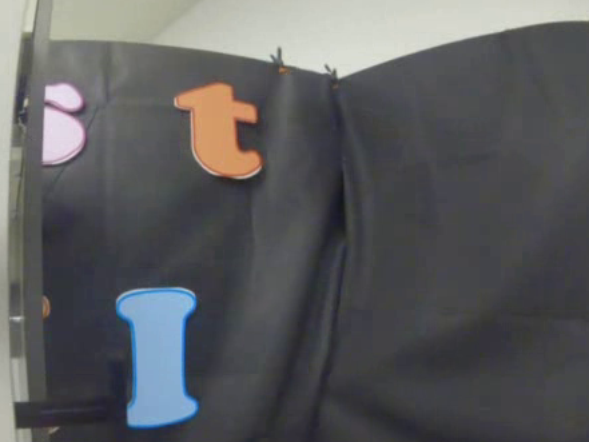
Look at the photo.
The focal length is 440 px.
Ranking pixel (223,263) and pixel (171,415) by distance from the camera, which comes out farther? Answer in a sentence.

Given pixel (223,263) and pixel (171,415), the farther one from the lens is pixel (223,263).

Ranking pixel (444,426) and pixel (370,46) by distance from the camera, which comes out farther? Answer in a sentence.

Given pixel (444,426) and pixel (370,46), the farther one from the lens is pixel (370,46).

Ranking pixel (238,84) and pixel (221,311) by distance from the camera, which comes out farther? Answer in a sentence.

Given pixel (238,84) and pixel (221,311), the farther one from the lens is pixel (238,84).

